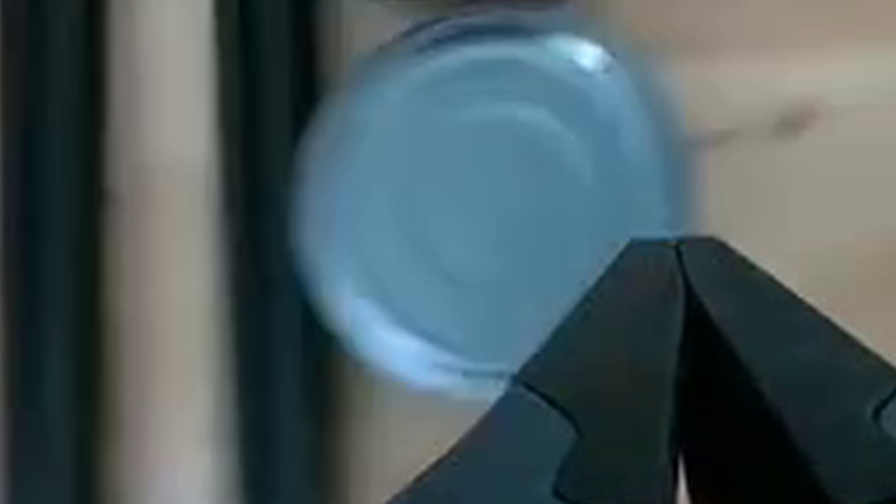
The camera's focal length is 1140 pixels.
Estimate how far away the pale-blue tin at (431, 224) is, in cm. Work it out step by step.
Real size ≈ 8.7 cm
Endpoints: (323, 318), (624, 57)
Size in pixels = √((624 - 323)² + (318 - 57)²) = 398 px
Distance = focal length · real size / size in pixels = 1140 · 8.7 / 398 = 24.9 cm
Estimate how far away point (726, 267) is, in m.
0.098
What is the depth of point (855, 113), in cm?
27.3
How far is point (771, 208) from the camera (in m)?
0.270
